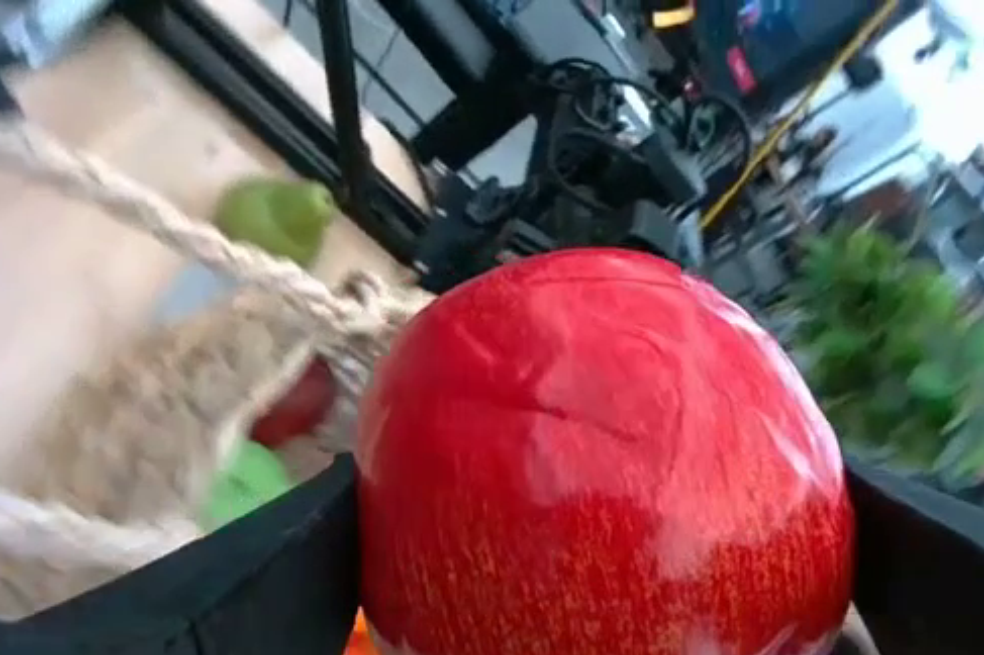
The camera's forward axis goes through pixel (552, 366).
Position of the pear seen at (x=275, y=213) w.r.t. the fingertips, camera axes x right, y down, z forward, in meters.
(-0.205, -0.130, 0.358)
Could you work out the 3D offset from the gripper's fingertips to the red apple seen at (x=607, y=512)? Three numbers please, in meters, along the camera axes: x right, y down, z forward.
(-0.003, -0.001, -0.030)
